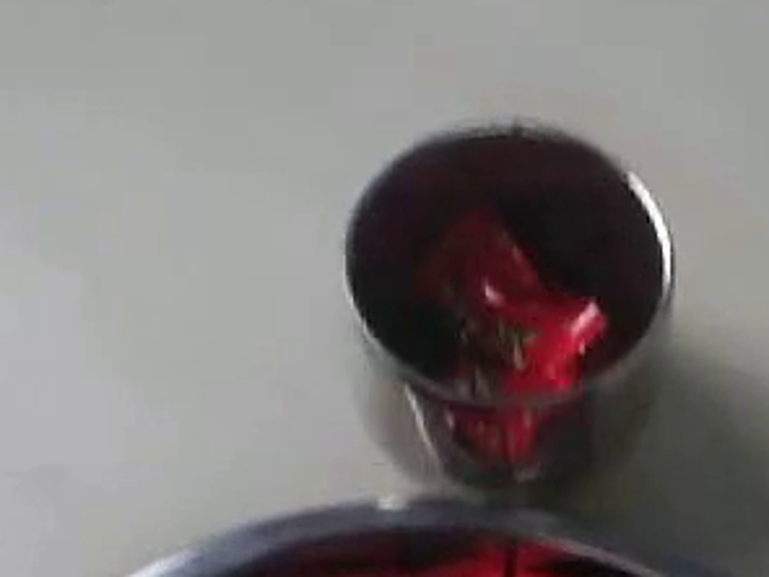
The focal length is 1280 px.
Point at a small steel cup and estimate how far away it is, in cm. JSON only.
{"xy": [583, 217], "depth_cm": 28.0}
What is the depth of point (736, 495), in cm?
31.2
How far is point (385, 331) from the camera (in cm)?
27.1
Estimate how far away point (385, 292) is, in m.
0.271
